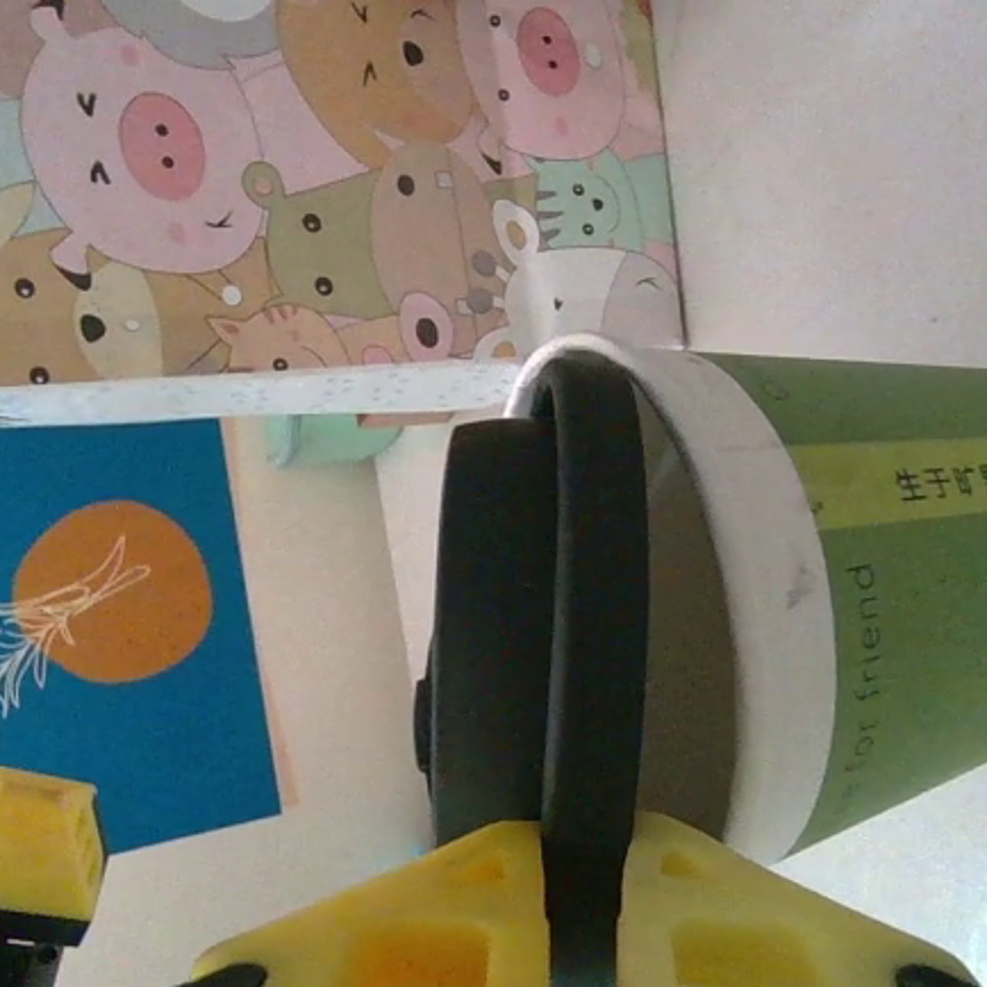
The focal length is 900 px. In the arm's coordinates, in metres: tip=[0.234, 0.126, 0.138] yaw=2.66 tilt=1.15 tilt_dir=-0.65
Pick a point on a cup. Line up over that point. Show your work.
Cup: pixel (919, 567)
Spot straight below the gripper: (776, 809)
Error right in the picture: about -0.005 m (as if seen from straight overhead; perspective puts the point's pixel right of the landing spot)
Error up in the picture: about 0.025 m
Picture right, in the arm's axes = (cos(yaw), sin(yaw)) = (cos(2.66), sin(2.66)) = (-0.886, 0.463)
Picture up, in the arm's axes = (-sin(yaw), cos(yaw)) = (-0.463, -0.886)
Move = error right * picture right + error up * picture up = -0.005 * (-0.886, 0.463) + 0.025 * (-0.463, -0.886) = (-0.007, -0.024) m
New position = tip + move = (0.234, 0.126) + (-0.007, -0.024) = (0.227, 0.102) m
Length of the move = sqrt((-0.007)^2 + (-0.024)^2) = 0.025 m
Lined up before the move (within 0.02 m)? 0.025 >= 0.02, so no
